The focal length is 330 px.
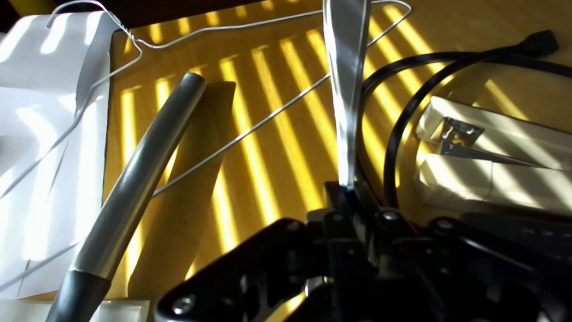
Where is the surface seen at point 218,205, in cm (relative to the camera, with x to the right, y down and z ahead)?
(-4.5, 2.8, 21.4)

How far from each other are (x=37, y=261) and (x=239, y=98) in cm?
17.1

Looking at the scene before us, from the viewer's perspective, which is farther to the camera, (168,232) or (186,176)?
(186,176)

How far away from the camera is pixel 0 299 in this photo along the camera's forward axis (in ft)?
0.61

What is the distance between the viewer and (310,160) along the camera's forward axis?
0.23 meters

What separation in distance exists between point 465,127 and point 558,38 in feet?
0.59

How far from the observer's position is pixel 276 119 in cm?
25.2

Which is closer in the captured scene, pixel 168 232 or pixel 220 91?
pixel 168 232

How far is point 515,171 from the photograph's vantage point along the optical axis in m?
0.18

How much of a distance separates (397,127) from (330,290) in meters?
0.16

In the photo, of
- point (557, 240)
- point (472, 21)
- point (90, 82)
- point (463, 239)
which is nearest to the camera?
point (463, 239)

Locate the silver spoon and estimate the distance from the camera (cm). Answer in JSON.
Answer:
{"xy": [347, 80], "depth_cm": 14.4}

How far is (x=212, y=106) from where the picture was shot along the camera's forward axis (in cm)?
26.1

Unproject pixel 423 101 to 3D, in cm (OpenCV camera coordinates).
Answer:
(10.6, -4.8, 25.6)

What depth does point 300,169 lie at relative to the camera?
0.745 ft

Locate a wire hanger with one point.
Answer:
(250, 131)

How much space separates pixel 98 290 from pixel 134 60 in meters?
0.20

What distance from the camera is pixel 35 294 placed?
187 millimetres

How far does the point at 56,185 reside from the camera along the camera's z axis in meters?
0.23
